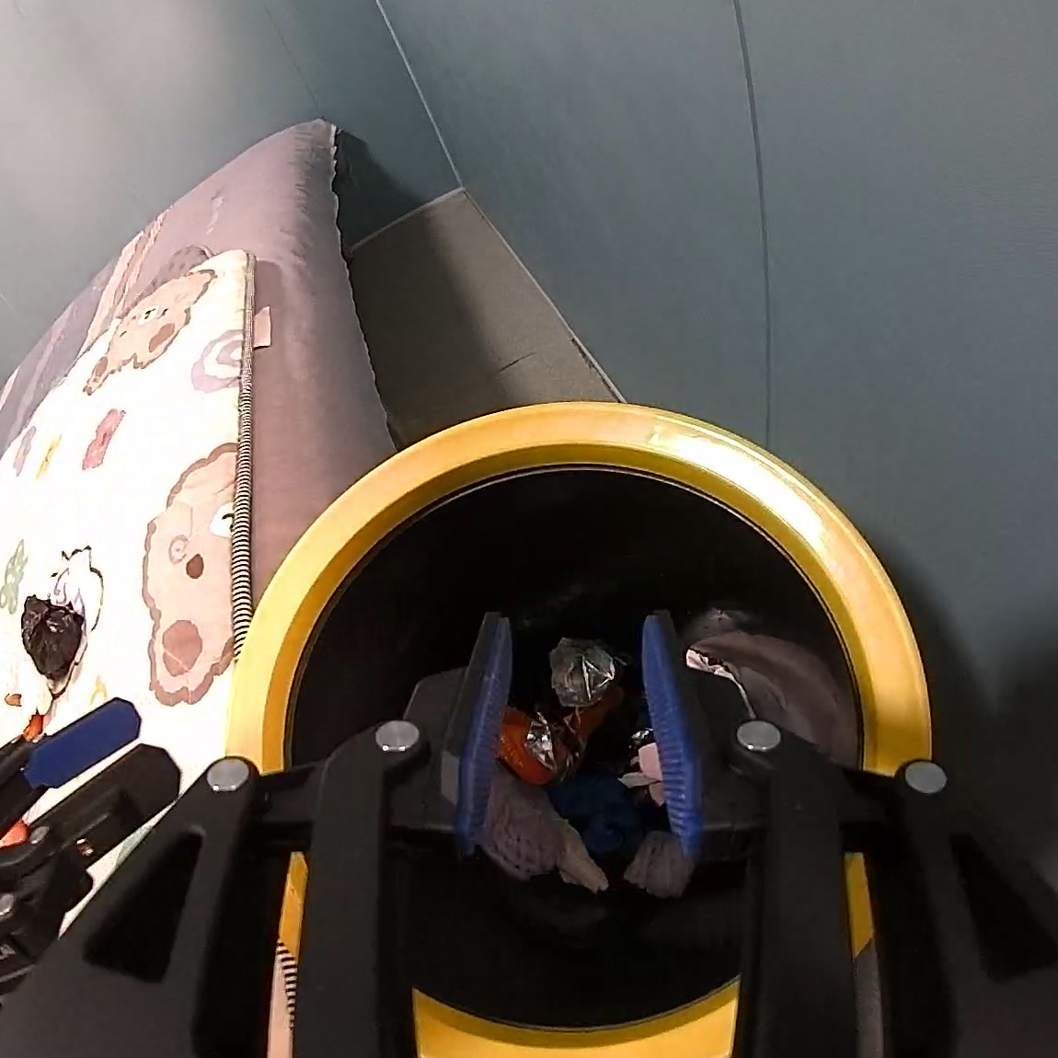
How much jaw opening does the crumpled foil wrapper at (581, 670) require? [meters] Just the number.
=> 0.048
Could you figure out which of the bin at (760, 464) and the bed at (103, 476) is farther away?
=> bed
the crumpled foil wrapper at (581, 670) vs the orange wrapper at (523, 745), which is further away
=> crumpled foil wrapper
